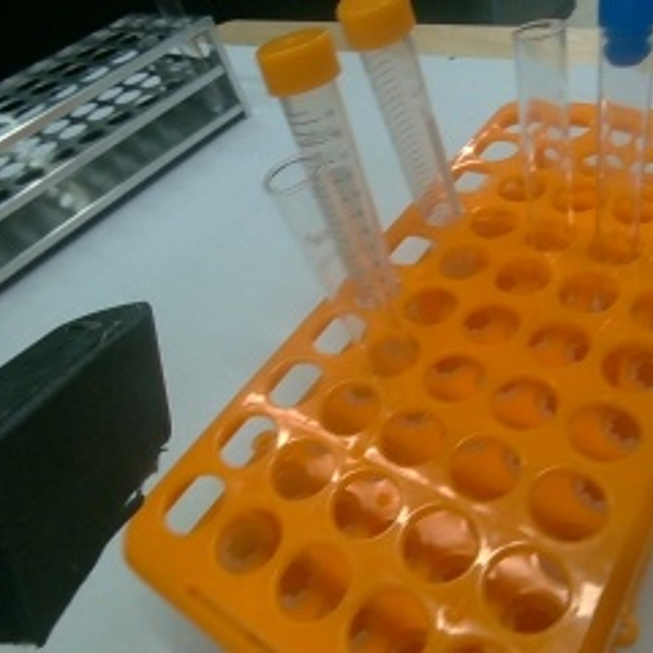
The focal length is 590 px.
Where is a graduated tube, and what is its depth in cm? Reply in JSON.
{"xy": [540, 36], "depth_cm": 16.4}
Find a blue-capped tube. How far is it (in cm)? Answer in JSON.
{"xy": [616, 197], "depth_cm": 18.8}
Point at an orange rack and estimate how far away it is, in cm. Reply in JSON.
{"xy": [433, 518], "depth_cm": 14.6}
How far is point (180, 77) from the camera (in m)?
0.409
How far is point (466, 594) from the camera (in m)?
0.130
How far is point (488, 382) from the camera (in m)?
0.168
